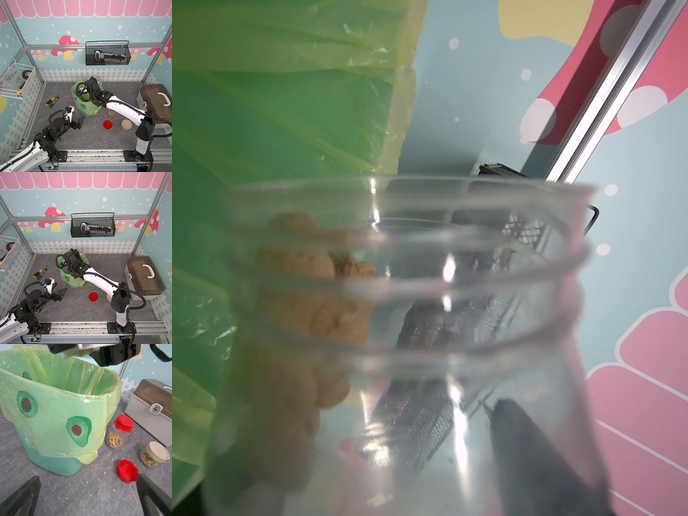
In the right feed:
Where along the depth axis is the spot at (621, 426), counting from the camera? about 54.4 cm
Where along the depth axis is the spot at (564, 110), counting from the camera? about 39.1 cm
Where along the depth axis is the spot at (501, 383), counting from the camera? about 24.5 cm
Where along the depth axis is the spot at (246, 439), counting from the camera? about 6.7 cm
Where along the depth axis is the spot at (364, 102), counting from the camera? about 13.9 cm
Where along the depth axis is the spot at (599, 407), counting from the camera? about 53.8 cm
